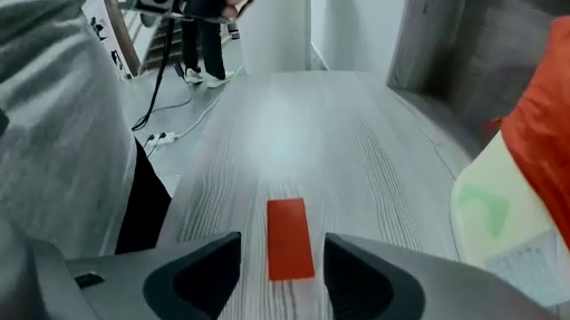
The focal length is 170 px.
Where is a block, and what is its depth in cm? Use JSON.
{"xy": [289, 233], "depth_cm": 11.6}
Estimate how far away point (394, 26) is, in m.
0.389
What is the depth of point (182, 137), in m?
0.916
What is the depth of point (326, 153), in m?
0.186
